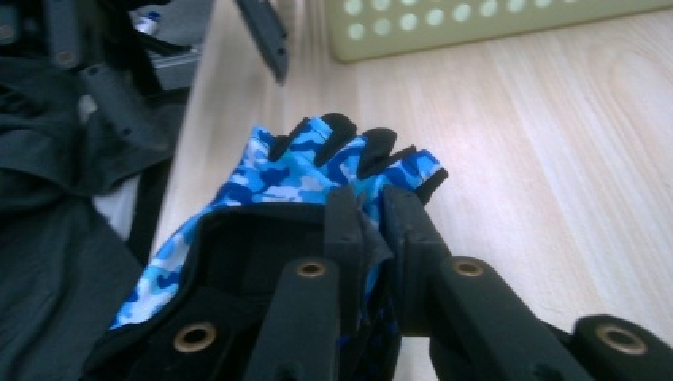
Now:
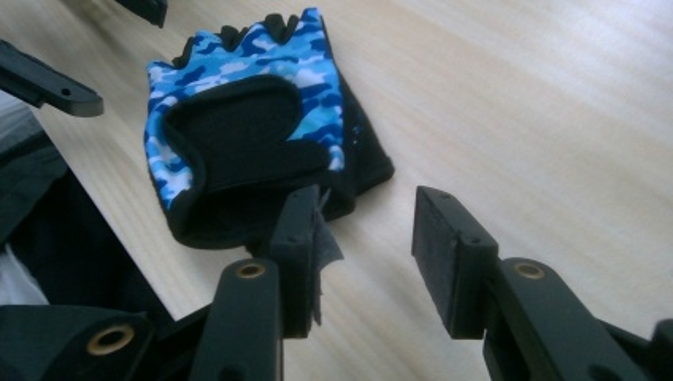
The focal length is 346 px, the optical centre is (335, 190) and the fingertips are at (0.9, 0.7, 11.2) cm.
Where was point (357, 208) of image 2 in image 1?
out of view
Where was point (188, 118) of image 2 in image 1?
[227, 228]
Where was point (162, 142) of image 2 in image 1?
[186, 242]
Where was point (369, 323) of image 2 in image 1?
out of view
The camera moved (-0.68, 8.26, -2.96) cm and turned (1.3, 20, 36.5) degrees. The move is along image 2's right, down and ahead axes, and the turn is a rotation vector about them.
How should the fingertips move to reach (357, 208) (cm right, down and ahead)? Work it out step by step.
Same point in image 1: out of view, so can't triangulate
Depth: about 14.8 cm
Right of the camera = (x - centre x) * depth / focal length = (357 - 335) * 14.8 / 346 = 0.9 cm
Down from the camera = (y - centre y) * depth / focal length = (208 - 190) * 14.8 / 346 = 0.8 cm
Offset = (right, down, depth) - fingertips = (0.9, 0.8, 14.8) - (0.9, 0.7, 11.2) = (0.0, 0.1, 3.6) cm
Between the fingers? no
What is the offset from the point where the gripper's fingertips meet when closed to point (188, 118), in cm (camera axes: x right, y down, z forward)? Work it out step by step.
Same point in image 1: (227, 228)
Lens distortion: small
Without the rotation = (227, 228) rotated by (-1.3, -20, -36.5) degrees = (139, 351)
Shift in y = 351 - 118 = 233 px
Pixels from centre = 351 - 190 = 161 px
Depth = (focal length * move down - pixels from centre * move ahead) / shift = (346 * 8.26 - 161 * (-2.96)) / 233 = (2857.96 - (-476.56)) / 233 = 3334.52 / 233 = 14.3 cm
Right of the camera = (x - centre x) * depth / focal length = (188 - 335) * 14.3 / 346 = -6.1 cm
Down from the camera = (y - centre y) * depth / focal length = (118 - 190) * 14.3 / 346 = -3.0 cm
Offset = (right, down, depth) - fingertips = (-6.1, -3.0, 14.3) - (0.9, 0.7, 11.2) = (-7.0, -3.7, 3.1) cm
Between the fingers? no
